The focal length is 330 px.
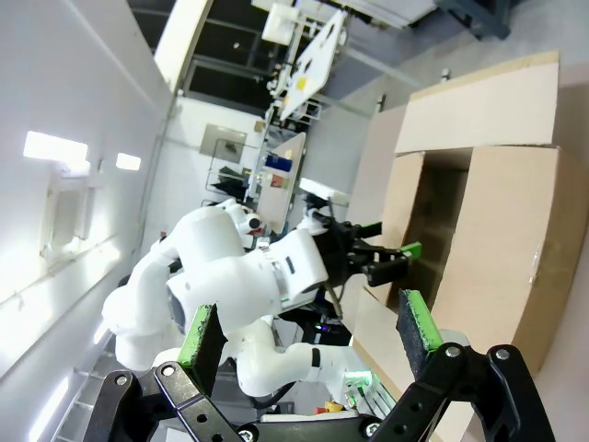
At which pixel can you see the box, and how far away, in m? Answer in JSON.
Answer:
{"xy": [497, 213], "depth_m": 0.327}

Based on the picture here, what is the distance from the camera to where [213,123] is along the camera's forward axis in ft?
18.12

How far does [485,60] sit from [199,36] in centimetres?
530.4

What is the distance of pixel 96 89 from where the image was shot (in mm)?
2343

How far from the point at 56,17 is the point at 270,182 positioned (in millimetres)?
1748

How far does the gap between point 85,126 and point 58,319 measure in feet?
5.74

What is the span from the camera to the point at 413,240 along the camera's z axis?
1.755 ft

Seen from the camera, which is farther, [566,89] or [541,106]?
[566,89]

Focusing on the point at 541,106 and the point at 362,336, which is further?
the point at 362,336

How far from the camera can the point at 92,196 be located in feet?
9.28

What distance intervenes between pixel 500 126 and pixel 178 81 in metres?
5.75

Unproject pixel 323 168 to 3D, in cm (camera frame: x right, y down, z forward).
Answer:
(32.2, -69.1, 375.6)

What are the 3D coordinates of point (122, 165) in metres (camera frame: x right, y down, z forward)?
(-2.075, -0.770, 3.641)

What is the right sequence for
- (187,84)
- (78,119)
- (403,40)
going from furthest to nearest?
(187,84), (403,40), (78,119)

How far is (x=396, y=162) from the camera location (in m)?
0.58

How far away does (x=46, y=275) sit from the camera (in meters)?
2.09

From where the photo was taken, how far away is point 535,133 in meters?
0.28

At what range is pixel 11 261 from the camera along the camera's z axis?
61.56 inches
